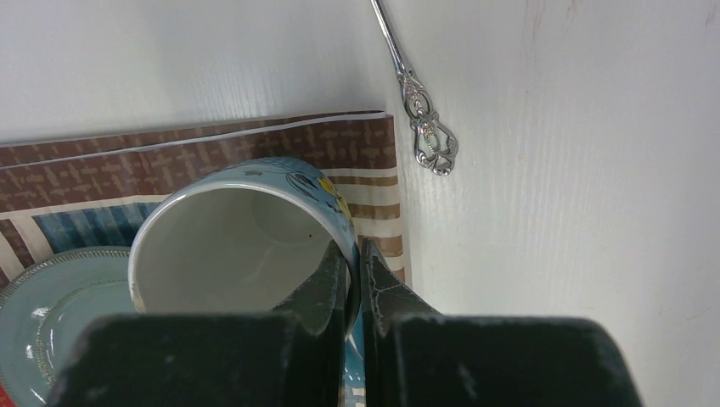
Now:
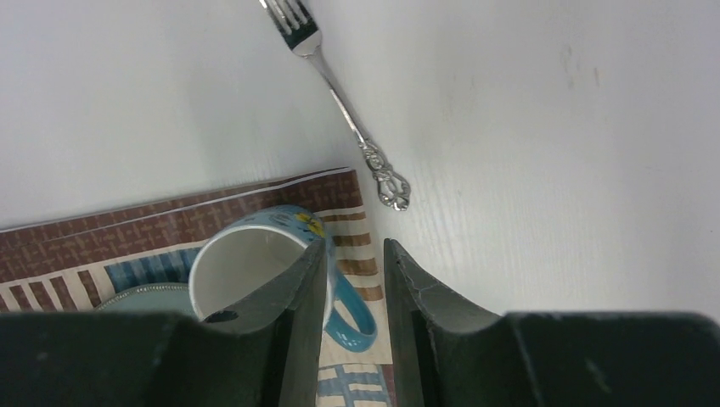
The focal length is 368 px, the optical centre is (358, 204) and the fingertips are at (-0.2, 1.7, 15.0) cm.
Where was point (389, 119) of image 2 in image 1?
[445, 45]
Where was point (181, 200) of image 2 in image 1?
[137, 136]
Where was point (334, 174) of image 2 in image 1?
[360, 120]
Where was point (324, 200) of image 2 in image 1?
[340, 154]
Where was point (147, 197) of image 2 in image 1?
[86, 127]
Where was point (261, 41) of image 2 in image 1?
out of view
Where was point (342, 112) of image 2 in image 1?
[381, 27]
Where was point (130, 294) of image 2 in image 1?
[72, 257]
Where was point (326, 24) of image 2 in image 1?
out of view
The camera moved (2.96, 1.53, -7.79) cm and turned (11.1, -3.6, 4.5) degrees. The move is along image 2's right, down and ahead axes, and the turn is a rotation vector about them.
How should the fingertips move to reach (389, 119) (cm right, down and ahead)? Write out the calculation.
Match in image 1: (445, 45)
Lens distortion: small
Corrected for the turn = (445, 45) rotated by (-11.1, 3.6, -4.5) degrees = (454, 115)
Shift in x = 454 - 389 = 65 px
Pixels from centre = 454 - 358 = 96 px
Depth = (focal length × move right - pixels from centre × move ahead) / shift = (368 × 2.96 - 96 × (-7.79)) / 65 = (1089.28 - (-747.84)) / 65 = 1837.12 / 65 = 28.3 cm
Right of the camera = (x - centre x) × depth / focal length = (389 - 358) × 28.3 / 368 = 2.4 cm
Down from the camera = (y - centre y) × depth / focal length = (119 - 204) × 28.3 / 368 = -6.5 cm
Offset = (right, down, depth) - fingertips = (2.4, -6.5, 28.3) - (-0.2, 1.7, 15.0) = (2.6, -8.2, 13.3) cm
Would closing now pinch that exact spot? no
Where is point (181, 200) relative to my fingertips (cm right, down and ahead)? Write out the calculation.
Match in image 1: (137, 136)
Lens distortion: small
Corrected for the turn = (137, 136) rotated by (-11.1, 3.6, -4.5) degrees = (168, 225)
Shift in y = 225 - 200 = 25 px
Pixels from centre = 225 - 204 = 21 px
Depth = (focal length × move down - pixels from centre × move ahead) / shift = (368 × 1.53 - 21 × (-7.79)) / 25 = (563.04 - (-163.59)) / 25 = 726.63 / 25 = 29.1 cm
Right of the camera = (x - centre x) × depth / focal length = (181 - 358) × 29.1 / 368 = -14.0 cm
Down from the camera = (y - centre y) × depth / focal length = (200 - 204) × 29.1 / 368 = -0.3 cm
Offset = (right, down, depth) - fingertips = (-14.0, -0.3, 29.1) - (-0.2, 1.7, 15.0) = (-13.8, -2.0, 14.1) cm
Would closing now pinch that exact spot? no
